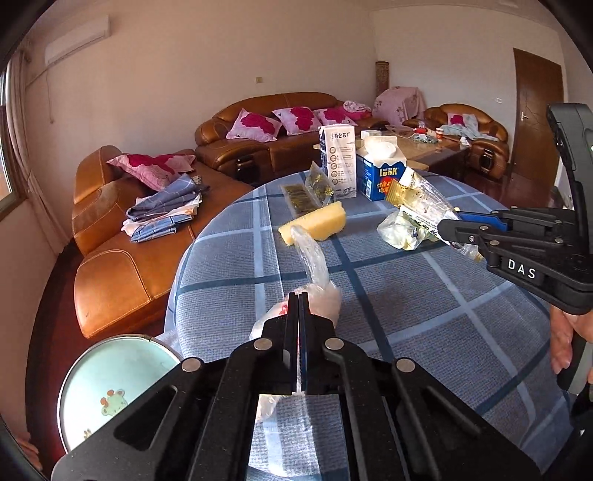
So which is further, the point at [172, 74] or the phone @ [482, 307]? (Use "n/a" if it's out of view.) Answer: n/a
